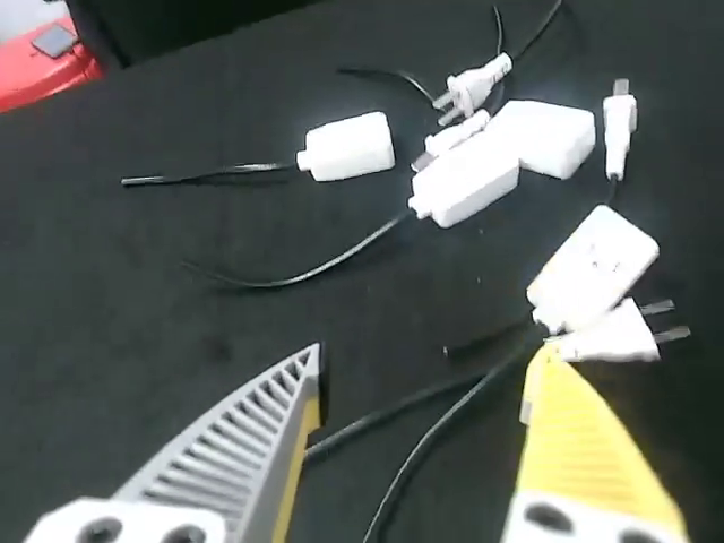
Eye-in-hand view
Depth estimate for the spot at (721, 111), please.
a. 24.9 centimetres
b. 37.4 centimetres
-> a
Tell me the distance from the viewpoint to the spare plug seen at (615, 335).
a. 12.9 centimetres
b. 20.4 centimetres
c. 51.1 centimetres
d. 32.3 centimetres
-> b
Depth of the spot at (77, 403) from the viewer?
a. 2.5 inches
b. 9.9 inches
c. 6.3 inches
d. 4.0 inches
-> b
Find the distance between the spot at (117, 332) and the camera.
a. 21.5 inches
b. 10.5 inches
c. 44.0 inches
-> b
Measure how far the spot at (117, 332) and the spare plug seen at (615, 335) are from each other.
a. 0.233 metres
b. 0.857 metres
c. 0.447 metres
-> a
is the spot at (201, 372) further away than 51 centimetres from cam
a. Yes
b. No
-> b
